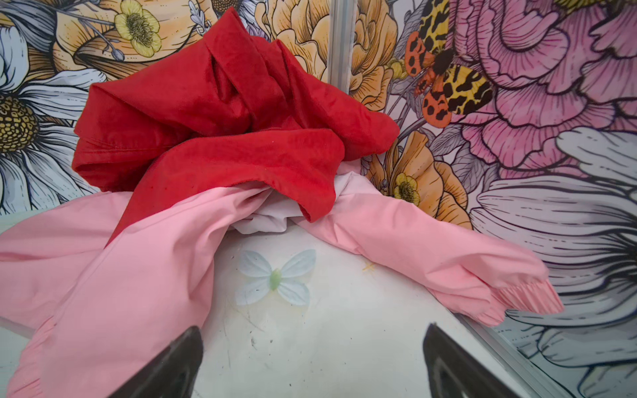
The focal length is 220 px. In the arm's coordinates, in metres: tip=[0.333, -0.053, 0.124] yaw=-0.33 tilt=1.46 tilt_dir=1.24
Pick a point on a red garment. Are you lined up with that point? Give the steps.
Red garment: pixel (234, 131)
Spot straight below the gripper: below the picture
Gap right in the picture ≈ -0.097 m
Gap up in the picture ≈ 0.237 m
Picture right, in the arm's axes = (cos(yaw), sin(yaw)) = (cos(-0.33), sin(-0.33)) = (0.946, -0.324)
Picture up, in the arm's axes = (-sin(yaw), cos(yaw)) = (0.324, 0.946)
Move = gap right × picture right + gap up × picture up = -0.097 × (0.946, -0.324) + 0.237 × (0.324, 0.946) = (-0.015, 0.256) m
Goal = tip + move = (0.333, -0.053) + (-0.015, 0.256) = (0.318, 0.203) m
Distance to move = √((-0.015)² + 0.256²) = 0.256 m
Lined up (within 0.02 m)? 0.256 ≥ 0.02, so no
